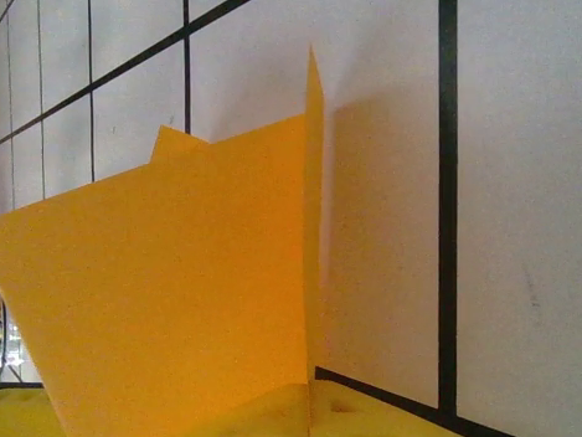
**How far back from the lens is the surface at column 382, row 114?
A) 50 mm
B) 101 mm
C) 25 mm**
B

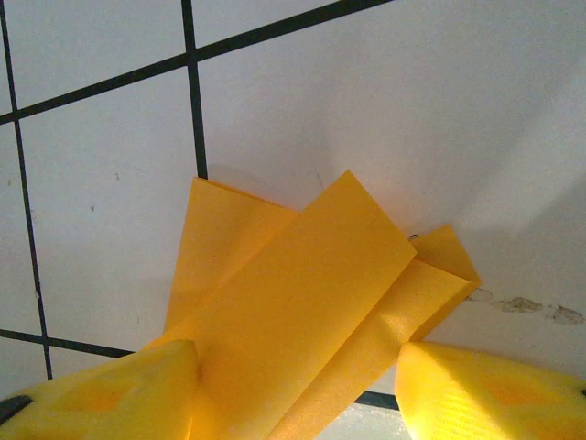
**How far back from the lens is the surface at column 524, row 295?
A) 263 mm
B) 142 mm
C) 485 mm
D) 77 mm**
D

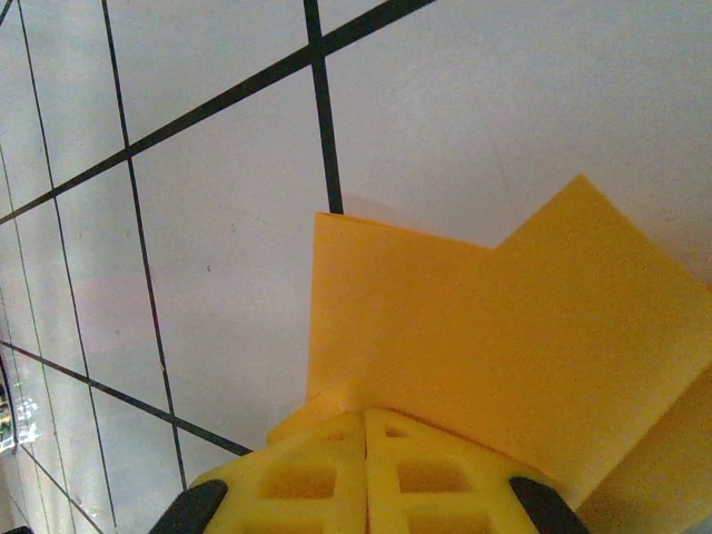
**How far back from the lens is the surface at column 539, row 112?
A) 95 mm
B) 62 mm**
B

